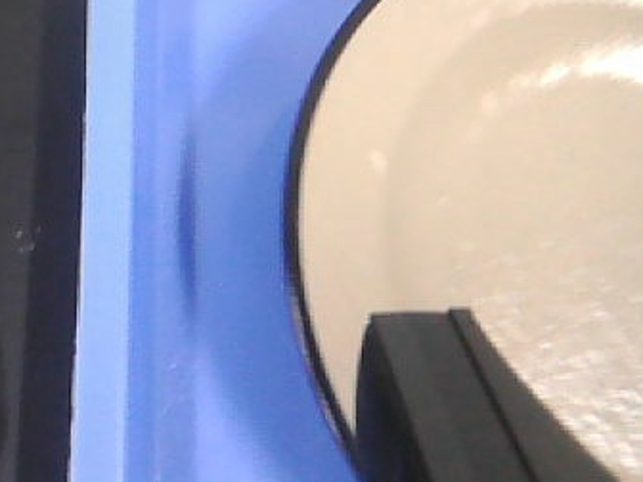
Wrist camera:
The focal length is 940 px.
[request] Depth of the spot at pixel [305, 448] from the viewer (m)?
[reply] 0.293
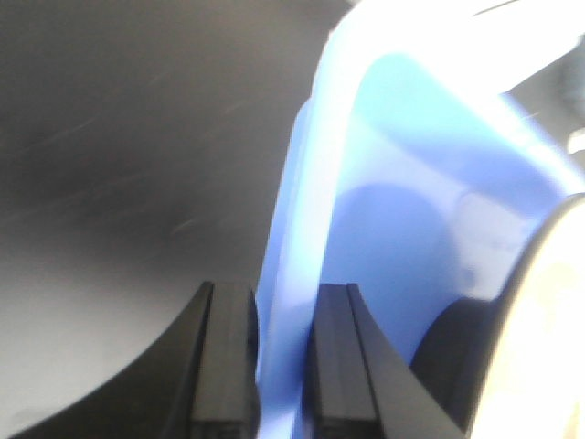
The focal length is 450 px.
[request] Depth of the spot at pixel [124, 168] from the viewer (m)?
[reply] 0.326
